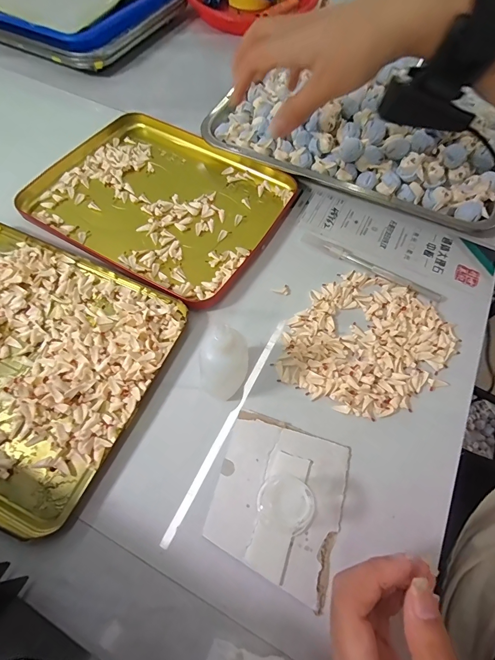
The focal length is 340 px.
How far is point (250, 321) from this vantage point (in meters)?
0.306

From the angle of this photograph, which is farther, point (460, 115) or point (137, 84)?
point (137, 84)

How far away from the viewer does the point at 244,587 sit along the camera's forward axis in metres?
0.216

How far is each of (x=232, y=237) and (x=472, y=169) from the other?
0.286 m

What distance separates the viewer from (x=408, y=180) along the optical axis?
1.189ft

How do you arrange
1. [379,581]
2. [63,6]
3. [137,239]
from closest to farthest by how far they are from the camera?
[379,581], [137,239], [63,6]

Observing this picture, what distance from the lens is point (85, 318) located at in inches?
11.71

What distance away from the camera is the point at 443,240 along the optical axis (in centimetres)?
36.2

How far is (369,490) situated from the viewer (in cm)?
24.8

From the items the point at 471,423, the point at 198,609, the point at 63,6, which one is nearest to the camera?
the point at 198,609

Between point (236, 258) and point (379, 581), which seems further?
point (236, 258)

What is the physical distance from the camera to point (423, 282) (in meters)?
0.338

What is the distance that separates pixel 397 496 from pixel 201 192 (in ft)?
1.154

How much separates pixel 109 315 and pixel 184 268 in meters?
0.083

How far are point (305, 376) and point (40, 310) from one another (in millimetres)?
239

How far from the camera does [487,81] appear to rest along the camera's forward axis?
0.229 metres

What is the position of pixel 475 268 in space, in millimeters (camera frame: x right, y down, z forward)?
(235, -63, 347)

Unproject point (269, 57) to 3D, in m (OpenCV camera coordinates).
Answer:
(0.017, -0.215, 0.265)

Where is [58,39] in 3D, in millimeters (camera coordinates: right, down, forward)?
(-250, -383, 444)

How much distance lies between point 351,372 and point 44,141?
23.45 inches

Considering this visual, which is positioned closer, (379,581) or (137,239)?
(379,581)

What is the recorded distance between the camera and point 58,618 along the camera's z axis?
0.205m

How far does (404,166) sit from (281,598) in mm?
398
